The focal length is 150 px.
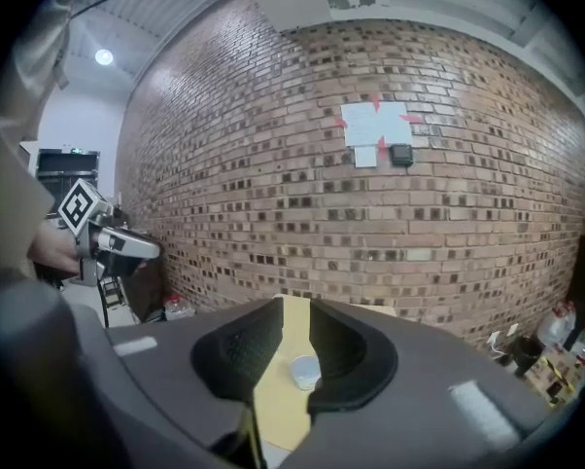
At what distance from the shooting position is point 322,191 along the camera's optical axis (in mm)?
629

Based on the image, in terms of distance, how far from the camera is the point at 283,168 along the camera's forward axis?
67.5cm

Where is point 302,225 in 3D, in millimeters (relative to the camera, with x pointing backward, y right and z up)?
(-690, 48, 44)

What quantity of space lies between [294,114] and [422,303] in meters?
1.116

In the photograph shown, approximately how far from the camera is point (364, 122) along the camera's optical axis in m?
0.500

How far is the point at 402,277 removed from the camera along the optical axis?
559mm

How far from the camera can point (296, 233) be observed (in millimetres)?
708

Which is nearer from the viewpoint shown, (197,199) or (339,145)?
(339,145)

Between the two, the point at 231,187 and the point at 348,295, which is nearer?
the point at 348,295

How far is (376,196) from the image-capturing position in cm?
54.9

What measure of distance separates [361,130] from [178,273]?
182.2cm

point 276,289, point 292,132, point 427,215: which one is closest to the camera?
point 427,215

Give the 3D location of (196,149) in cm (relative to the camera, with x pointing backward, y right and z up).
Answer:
(-88.3, -71.8, 62.4)

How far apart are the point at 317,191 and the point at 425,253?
0.558 metres

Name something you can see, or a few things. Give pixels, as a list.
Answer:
- cup [303, 371]

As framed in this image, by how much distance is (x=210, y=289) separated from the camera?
1.057 m

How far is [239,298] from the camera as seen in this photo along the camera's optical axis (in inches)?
37.06

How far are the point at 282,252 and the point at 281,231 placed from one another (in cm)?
11.2
